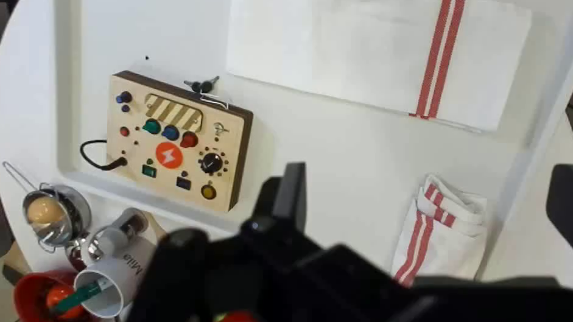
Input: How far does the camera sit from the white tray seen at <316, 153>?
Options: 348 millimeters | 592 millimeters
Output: 592 millimeters
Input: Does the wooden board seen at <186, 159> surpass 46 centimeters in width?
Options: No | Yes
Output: No
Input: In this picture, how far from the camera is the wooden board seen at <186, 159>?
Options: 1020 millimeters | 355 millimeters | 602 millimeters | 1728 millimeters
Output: 602 millimeters
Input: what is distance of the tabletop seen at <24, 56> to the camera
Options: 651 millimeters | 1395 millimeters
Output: 651 millimeters
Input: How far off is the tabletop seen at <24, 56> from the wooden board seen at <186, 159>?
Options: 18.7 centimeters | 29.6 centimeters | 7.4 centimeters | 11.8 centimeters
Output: 29.6 centimeters
